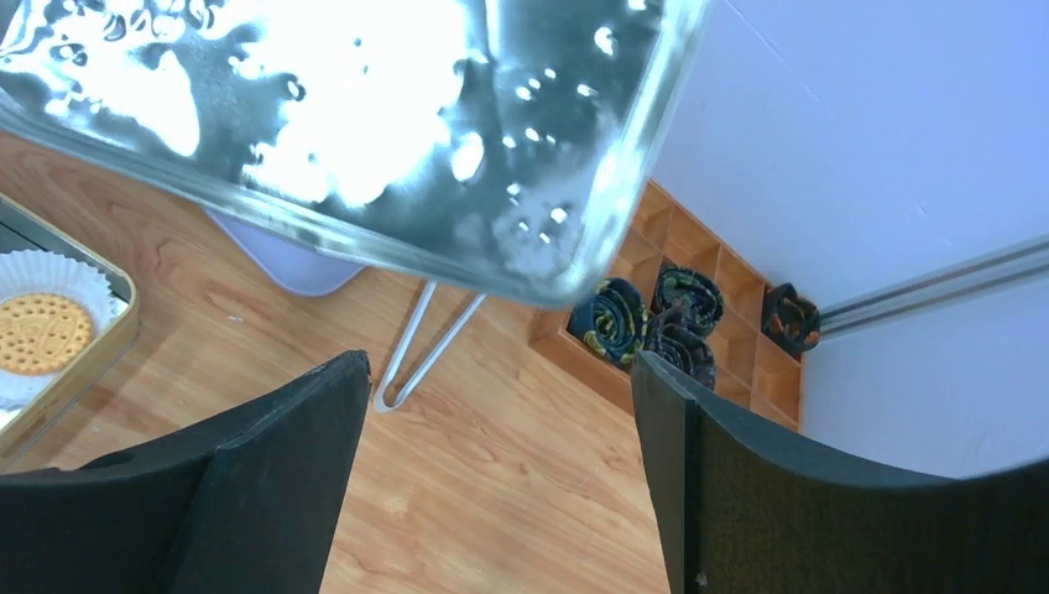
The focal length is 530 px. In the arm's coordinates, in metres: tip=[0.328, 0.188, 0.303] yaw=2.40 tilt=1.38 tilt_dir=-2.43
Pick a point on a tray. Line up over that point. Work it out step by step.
Tray: pixel (27, 234)
Going straight down, the gripper lands at: (293, 485)
Offset right in the image: about -0.177 m
Offset up in the image: about 0.120 m
Image right, in the arm's axes = (cos(yaw), sin(yaw)) = (cos(2.40), sin(2.40)) = (-0.737, 0.675)
Image up, in the arm's axes = (-sin(yaw), cos(yaw)) = (-0.675, -0.737)
Move = offset right * image right + offset up * image up = -0.177 * (-0.737, 0.675) + 0.120 * (-0.675, -0.737) = (0.049, -0.208) m
Target = tip + move = (0.328, 0.188) + (0.049, -0.208) = (0.377, -0.020) m
Distance to move = sqrt(0.049^2 + (-0.208)^2) = 0.214 m
Already lined up (within 0.02 m)? 0.214 >= 0.02, so no
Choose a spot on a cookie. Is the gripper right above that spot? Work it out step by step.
Cookie: pixel (45, 322)
Going straight down, the gripper lands at: (293, 485)
Offset right in the image: about -0.157 m
Offset up in the image: about 0.075 m
Image right, in the arm's axes = (cos(yaw), sin(yaw)) = (cos(2.40), sin(2.40)) = (-0.737, 0.675)
Image up, in the arm's axes = (-sin(yaw), cos(yaw)) = (-0.675, -0.737)
Move = offset right * image right + offset up * image up = -0.157 * (-0.737, 0.675) + 0.075 * (-0.675, -0.737) = (0.065, -0.161) m
Target = tip + move = (0.328, 0.188) + (0.065, -0.161) = (0.393, 0.027) m
Distance to move = sqrt(0.065^2 + (-0.161)^2) = 0.174 m
Lined up (within 0.02 m)? 0.174 >= 0.02, so no
